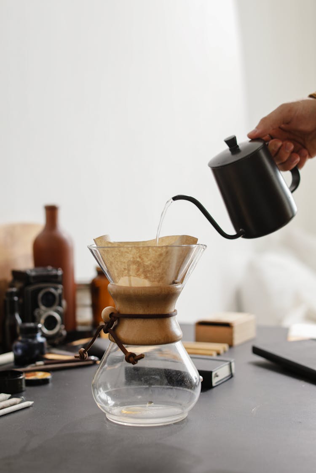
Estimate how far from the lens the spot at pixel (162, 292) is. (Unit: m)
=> 0.885 m.
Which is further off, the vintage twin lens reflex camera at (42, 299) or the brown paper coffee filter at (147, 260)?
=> The vintage twin lens reflex camera.
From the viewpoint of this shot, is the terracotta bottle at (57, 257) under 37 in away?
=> No.
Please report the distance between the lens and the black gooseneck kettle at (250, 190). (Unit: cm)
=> 112.9 cm.
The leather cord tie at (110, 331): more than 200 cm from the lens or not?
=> No.
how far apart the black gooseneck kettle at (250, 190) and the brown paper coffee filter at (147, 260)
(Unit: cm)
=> 30.3 cm.
